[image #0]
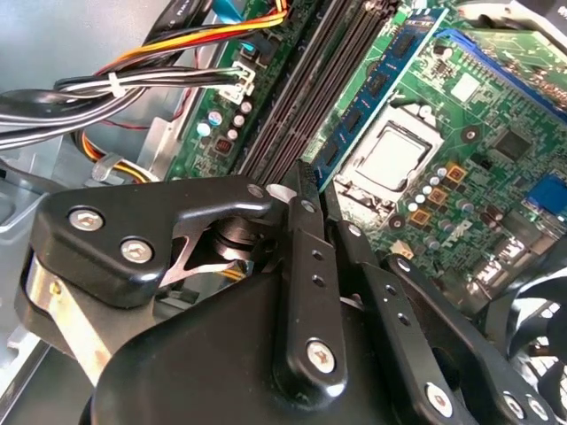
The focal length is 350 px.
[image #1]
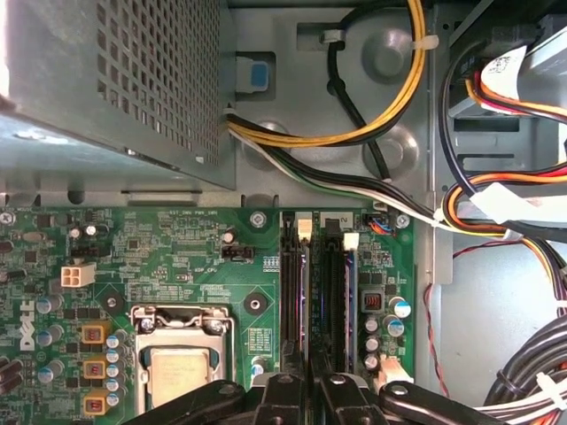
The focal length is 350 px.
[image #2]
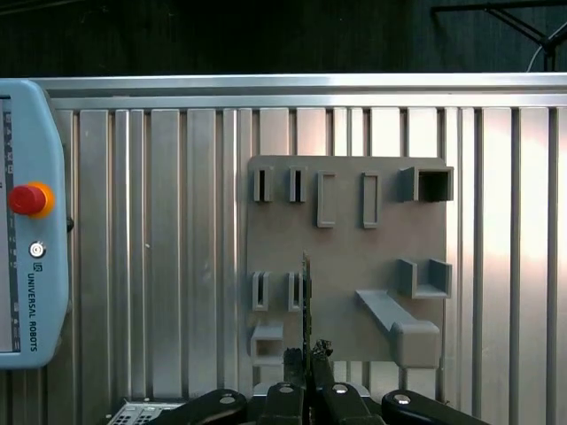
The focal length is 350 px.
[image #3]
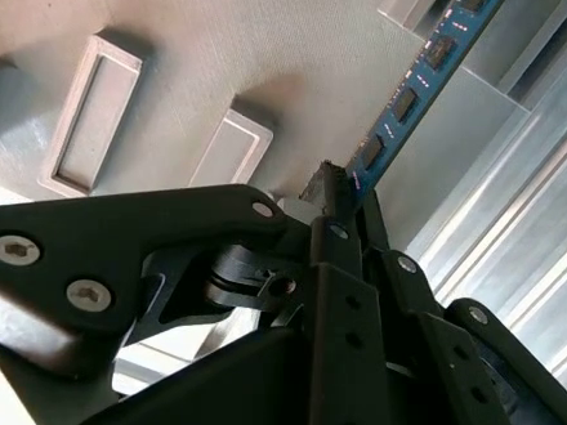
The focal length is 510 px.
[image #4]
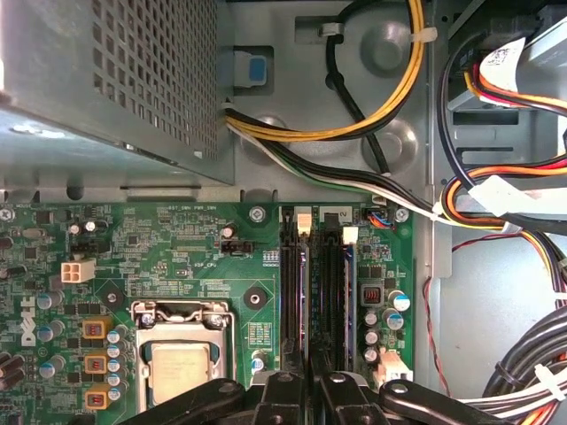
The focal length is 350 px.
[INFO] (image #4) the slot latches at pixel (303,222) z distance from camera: 16 centimetres
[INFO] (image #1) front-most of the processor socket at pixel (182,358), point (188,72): point (188,72)
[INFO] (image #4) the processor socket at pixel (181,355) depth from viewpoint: 18 centimetres
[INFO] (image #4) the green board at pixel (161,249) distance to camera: 18 centimetres
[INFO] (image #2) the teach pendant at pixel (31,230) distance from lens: 35 centimetres
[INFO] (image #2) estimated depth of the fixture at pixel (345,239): 37 centimetres
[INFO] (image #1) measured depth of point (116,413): 18 centimetres
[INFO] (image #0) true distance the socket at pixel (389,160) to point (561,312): 12 centimetres
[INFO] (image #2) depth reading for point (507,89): 37 centimetres
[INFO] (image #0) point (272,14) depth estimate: 16 centimetres
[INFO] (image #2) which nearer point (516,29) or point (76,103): point (76,103)
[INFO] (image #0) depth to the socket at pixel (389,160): 22 centimetres
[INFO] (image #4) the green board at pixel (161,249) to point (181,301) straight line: 3 centimetres
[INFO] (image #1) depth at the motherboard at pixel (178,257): 18 centimetres
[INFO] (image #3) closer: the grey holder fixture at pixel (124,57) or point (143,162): the grey holder fixture at pixel (124,57)
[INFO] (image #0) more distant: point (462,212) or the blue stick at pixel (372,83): point (462,212)
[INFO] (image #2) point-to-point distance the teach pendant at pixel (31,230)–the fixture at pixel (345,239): 32 centimetres
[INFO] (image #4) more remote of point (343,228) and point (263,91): point (263,91)
